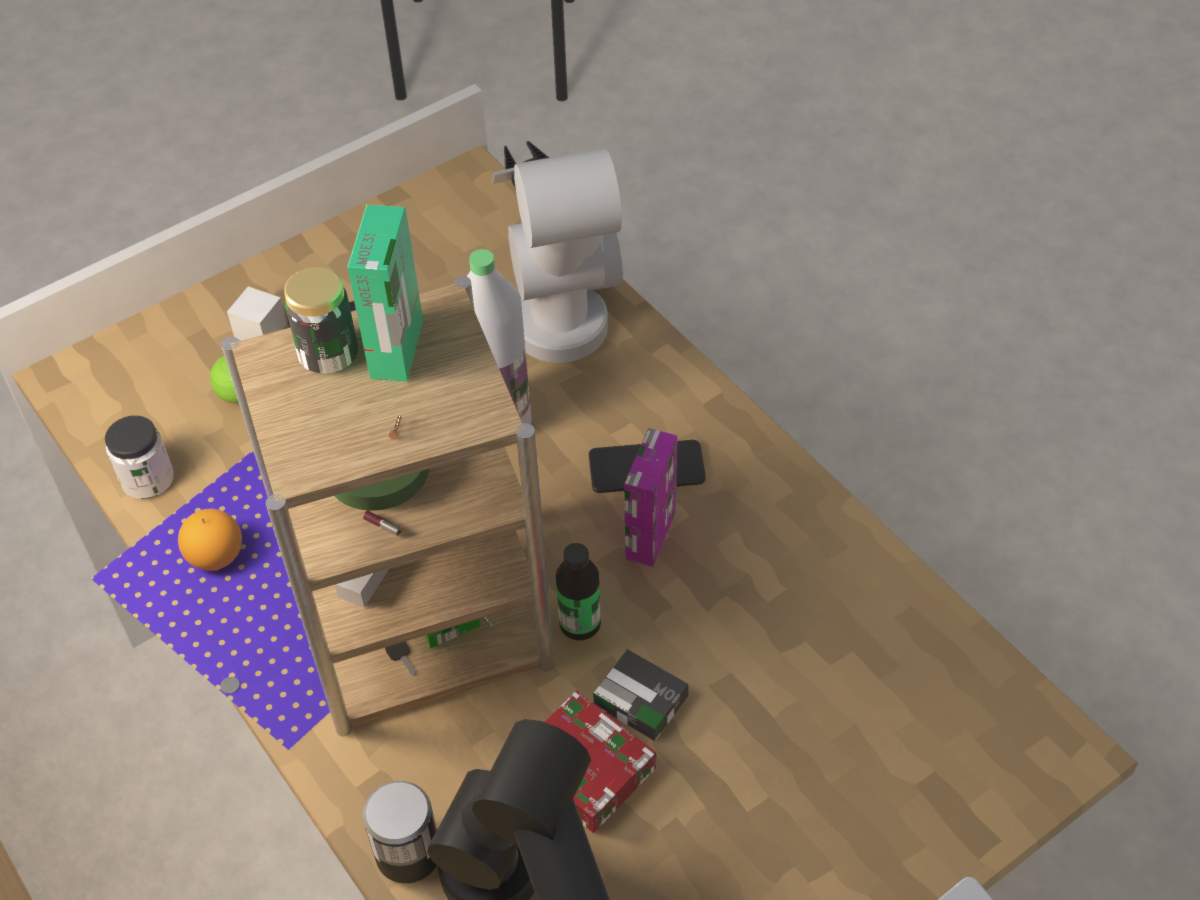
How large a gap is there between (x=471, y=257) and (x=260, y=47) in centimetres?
218.8

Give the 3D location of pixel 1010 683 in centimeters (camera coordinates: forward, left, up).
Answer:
(192.3, -49.4, -28.1)

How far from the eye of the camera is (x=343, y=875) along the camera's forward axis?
2.560 meters

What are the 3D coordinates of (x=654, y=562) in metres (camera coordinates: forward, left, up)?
(2.038, -0.069, -0.143)

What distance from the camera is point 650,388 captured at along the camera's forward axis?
7.309 ft

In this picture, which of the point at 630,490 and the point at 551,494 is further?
the point at 551,494

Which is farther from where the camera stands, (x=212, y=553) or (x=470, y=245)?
(x=470, y=245)

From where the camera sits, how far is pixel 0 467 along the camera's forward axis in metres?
3.098

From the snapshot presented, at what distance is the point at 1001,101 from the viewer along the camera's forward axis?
3.713m

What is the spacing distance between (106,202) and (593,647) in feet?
6.861

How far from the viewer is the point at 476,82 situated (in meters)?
3.799

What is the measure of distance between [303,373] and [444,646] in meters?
0.453

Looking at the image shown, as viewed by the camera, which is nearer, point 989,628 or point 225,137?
point 989,628

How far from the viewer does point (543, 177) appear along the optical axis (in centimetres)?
191.7

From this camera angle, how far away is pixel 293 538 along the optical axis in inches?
62.62

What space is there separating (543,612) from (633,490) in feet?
0.633

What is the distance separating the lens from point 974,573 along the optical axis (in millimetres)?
2895
